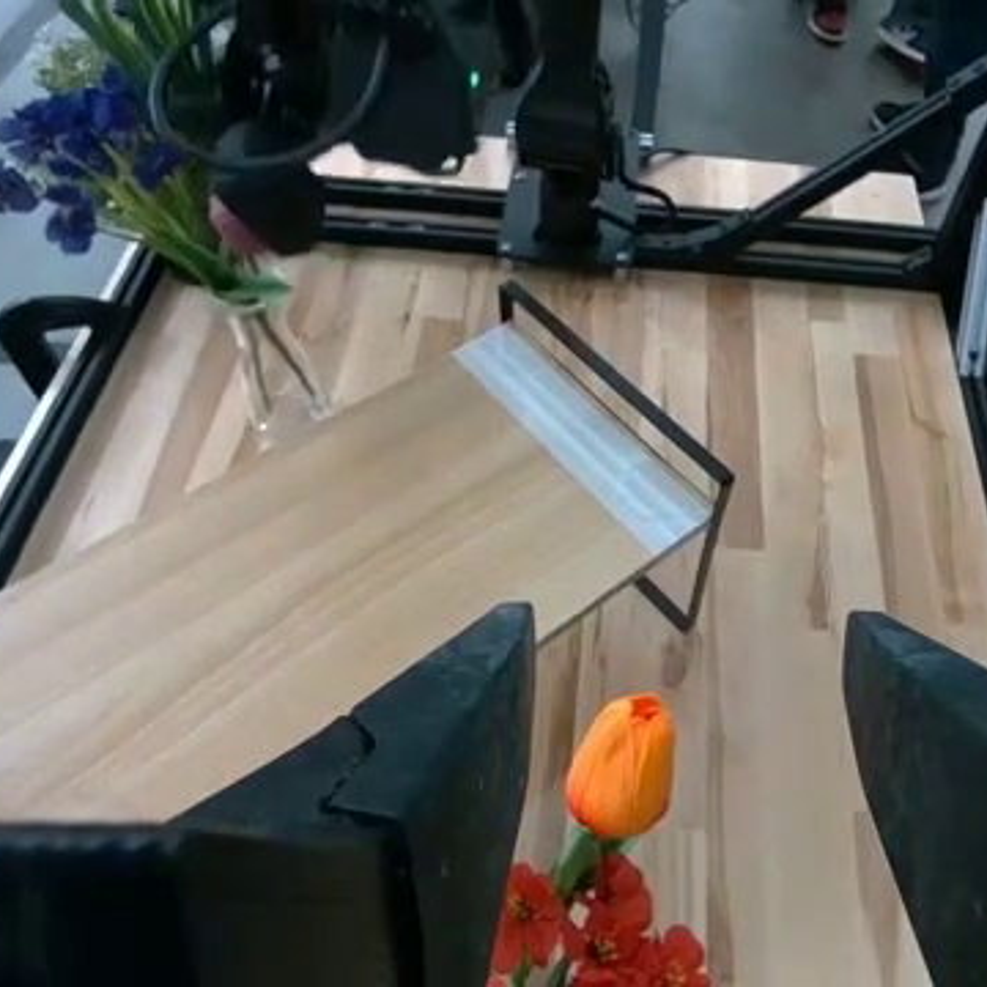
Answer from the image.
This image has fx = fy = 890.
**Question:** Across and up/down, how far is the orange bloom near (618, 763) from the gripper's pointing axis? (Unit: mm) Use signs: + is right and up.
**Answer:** [-12, -111]

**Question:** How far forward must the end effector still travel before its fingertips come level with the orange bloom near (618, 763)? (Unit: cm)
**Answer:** 13

